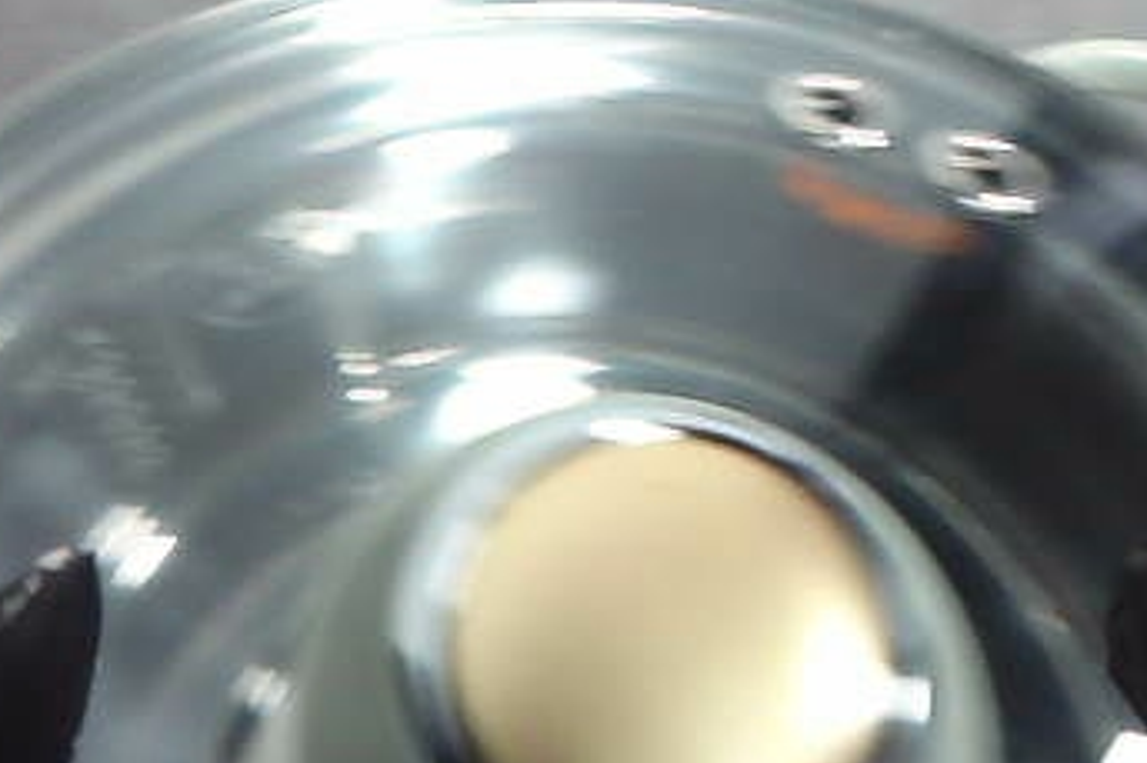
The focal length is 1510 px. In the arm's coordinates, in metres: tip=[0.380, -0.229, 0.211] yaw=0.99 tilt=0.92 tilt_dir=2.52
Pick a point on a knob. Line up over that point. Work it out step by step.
Knob: at (678, 658)
Going straight down, the gripper lands at: (612, 610)
Gap right in the image ≈ 0.006 m
Gap up in the image ≈ -0.005 m
Image right, in the arm's axes = (cos(yaw), sin(yaw)) = (cos(0.99), sin(0.99)) = (0.549, 0.836)
Image up, in the arm's axes = (-sin(yaw), cos(yaw)) = (-0.836, 0.549)
Move = gap right · image right + gap up · image up = 0.006 · (0.549, 0.836) + (-0.005) · (-0.836, 0.549) = (0.007, 0.002) m
New position = tip + move = (0.380, -0.229) + (0.007, 0.002) = (0.387, -0.227) m
Length of the move = √(0.007² + 0.002²) = 0.007 m
Lined up before moving (within 0.02 m)? 0.007 < 0.02, so yes
